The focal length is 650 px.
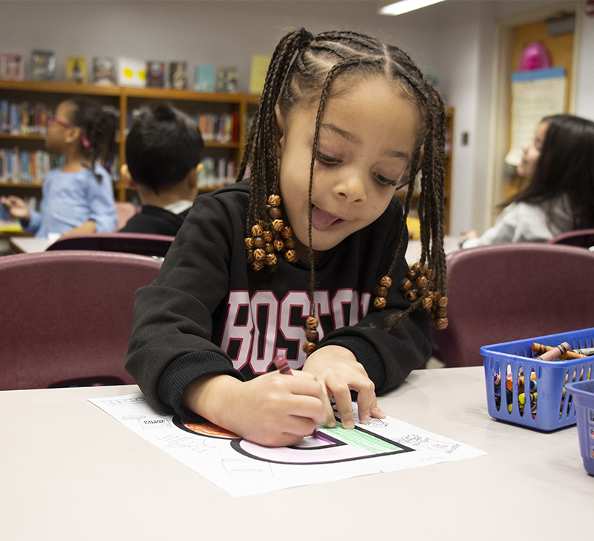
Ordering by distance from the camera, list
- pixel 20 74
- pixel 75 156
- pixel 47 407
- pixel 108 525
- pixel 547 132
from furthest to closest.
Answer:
1. pixel 20 74
2. pixel 75 156
3. pixel 547 132
4. pixel 47 407
5. pixel 108 525

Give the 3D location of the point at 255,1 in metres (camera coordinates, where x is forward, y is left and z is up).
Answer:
(6.15, 0.40, 2.56)

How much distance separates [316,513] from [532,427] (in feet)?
1.03

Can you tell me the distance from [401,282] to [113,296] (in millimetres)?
468

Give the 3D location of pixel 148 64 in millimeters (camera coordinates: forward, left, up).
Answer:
(5797, 1337, 1850)

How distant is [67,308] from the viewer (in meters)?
1.03

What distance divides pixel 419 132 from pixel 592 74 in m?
5.03

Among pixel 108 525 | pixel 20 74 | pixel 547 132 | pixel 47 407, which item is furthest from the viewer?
pixel 20 74

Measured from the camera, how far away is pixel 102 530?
42cm

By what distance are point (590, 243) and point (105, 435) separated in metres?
1.85

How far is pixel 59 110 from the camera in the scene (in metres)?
4.04

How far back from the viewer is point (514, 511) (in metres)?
0.47

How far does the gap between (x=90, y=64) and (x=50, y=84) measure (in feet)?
1.96

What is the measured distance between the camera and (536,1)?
18.9 feet

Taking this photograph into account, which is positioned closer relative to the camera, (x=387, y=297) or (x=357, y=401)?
(x=357, y=401)

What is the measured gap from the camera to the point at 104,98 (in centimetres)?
582

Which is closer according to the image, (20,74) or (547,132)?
(547,132)

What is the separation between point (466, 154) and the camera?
6.41 meters

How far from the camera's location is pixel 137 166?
86.7 inches

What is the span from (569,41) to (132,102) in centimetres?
388

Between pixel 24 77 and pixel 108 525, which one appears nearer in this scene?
pixel 108 525

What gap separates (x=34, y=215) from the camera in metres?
3.88

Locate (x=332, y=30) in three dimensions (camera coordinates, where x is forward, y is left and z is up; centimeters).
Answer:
(96, -5, 36)
